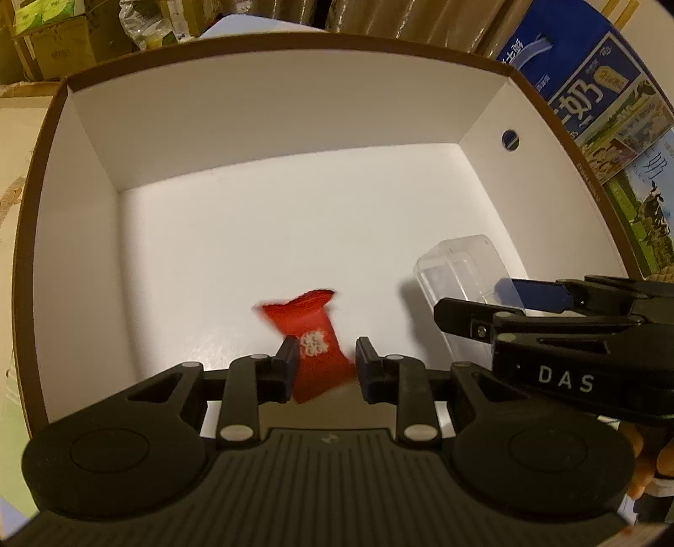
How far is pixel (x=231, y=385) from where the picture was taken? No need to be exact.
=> In camera coordinates, pixel (x=231, y=385) has a depth of 0.08 m.
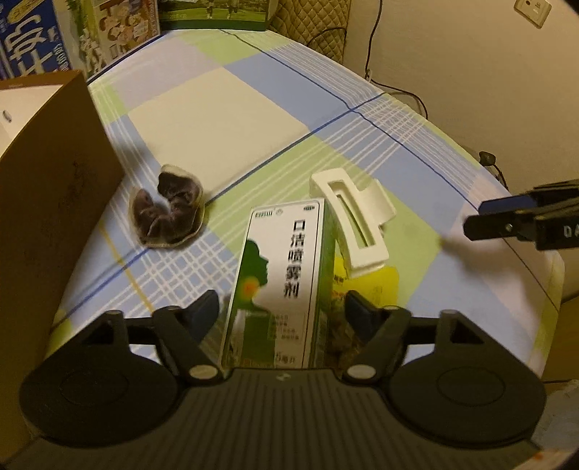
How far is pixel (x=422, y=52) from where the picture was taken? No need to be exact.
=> In camera coordinates, pixel (x=422, y=52) has a depth of 0.58 m.
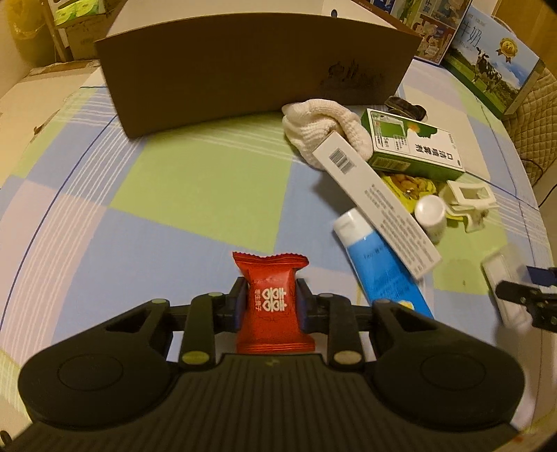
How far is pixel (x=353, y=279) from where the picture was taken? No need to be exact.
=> In camera coordinates, pixel (x=353, y=279) has a depth of 0.19 m.
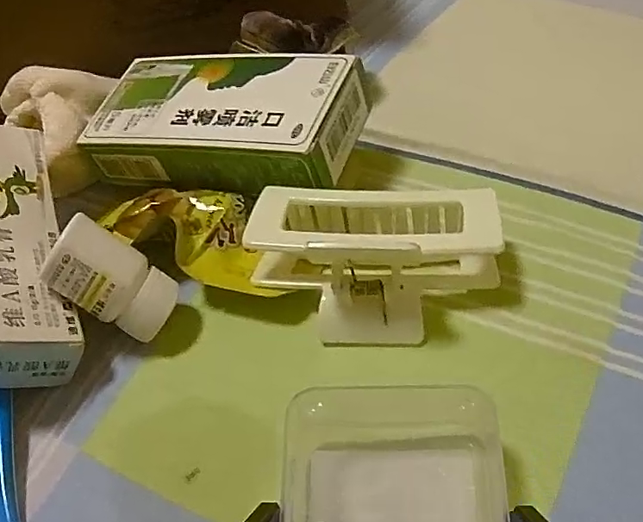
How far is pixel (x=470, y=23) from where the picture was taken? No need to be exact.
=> In camera coordinates, pixel (x=470, y=23) has a depth of 0.35 m.
